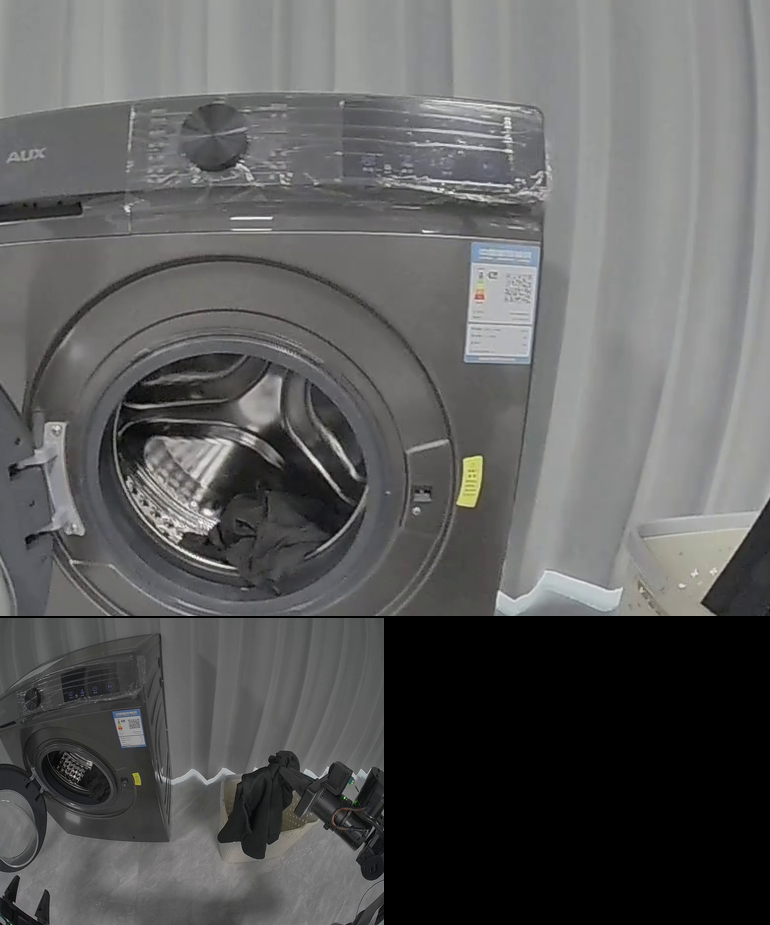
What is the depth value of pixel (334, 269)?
about 0.458 m
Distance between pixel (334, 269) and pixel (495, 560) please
about 0.354 m
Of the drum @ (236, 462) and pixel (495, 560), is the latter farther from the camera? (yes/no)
no
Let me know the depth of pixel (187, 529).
about 0.735 m
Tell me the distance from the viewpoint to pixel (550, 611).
about 0.964 m
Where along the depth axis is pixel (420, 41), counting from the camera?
about 0.902 m
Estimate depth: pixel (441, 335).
about 0.476 m
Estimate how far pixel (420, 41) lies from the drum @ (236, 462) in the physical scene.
about 0.807 m
